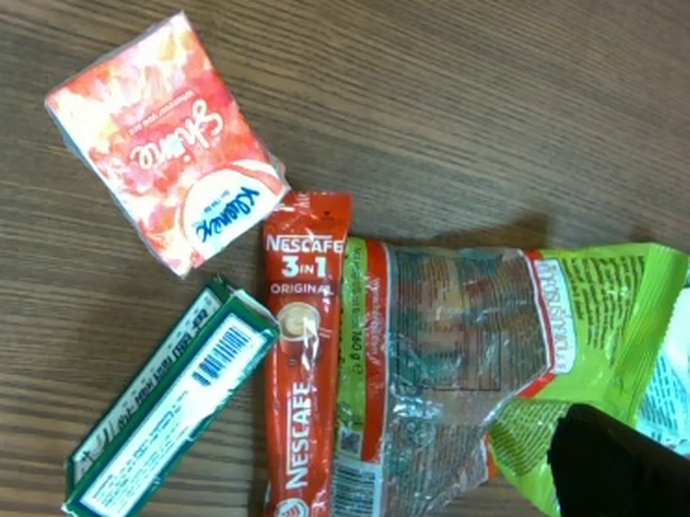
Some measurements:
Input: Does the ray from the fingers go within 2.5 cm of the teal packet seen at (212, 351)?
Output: No.
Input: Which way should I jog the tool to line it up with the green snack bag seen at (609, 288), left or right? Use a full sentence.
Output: To grasp the green snack bag seen at (609, 288), the jaws have to slide right.
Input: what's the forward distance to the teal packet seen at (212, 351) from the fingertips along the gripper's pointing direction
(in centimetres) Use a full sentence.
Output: The fingertips would come level with the teal packet seen at (212, 351) after a forward move of 9.8 cm.
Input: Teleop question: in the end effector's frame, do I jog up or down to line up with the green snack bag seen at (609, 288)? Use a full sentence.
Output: In the gripper's frame, the vertical direction toward the green snack bag seen at (609, 288) is down.
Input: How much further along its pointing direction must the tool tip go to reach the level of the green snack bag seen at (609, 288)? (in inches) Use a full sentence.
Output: In the pointing direction, the distance still to close between the jaws and the green snack bag seen at (609, 288) is 5.9 in.
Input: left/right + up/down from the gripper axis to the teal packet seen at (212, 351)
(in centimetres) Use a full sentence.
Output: The in-plane displacement from the gripper axis to the teal packet seen at (212, 351) amounts to 1.5 cm to the left and 5.9 cm down.
